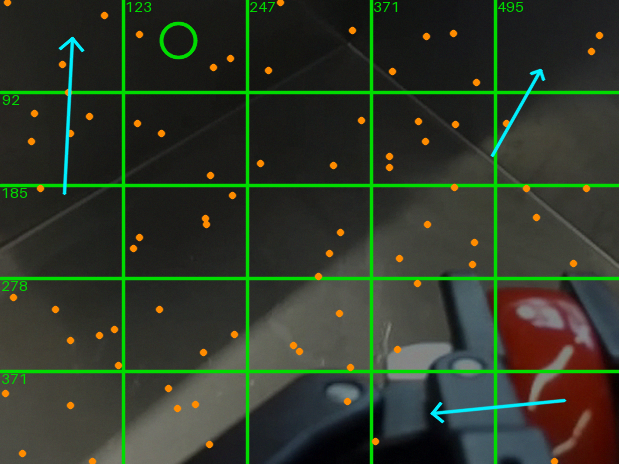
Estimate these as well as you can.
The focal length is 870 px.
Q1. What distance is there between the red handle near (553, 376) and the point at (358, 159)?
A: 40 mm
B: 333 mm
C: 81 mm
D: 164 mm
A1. B

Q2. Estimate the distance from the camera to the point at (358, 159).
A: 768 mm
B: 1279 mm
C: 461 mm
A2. C

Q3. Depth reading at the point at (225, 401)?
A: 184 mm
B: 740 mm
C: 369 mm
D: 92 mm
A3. C

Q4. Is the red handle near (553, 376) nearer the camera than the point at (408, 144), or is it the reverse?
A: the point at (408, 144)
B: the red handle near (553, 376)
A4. B

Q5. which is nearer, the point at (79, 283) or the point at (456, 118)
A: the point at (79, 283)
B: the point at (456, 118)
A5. A

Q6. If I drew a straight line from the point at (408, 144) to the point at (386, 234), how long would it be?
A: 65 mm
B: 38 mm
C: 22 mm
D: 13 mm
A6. A

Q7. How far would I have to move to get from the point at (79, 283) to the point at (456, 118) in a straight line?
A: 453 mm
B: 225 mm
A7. B

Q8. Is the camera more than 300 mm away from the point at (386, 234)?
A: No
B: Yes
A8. B

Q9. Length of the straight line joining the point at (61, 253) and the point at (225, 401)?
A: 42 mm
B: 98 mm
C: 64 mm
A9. B

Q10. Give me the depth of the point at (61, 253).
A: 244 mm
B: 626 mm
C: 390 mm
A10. C

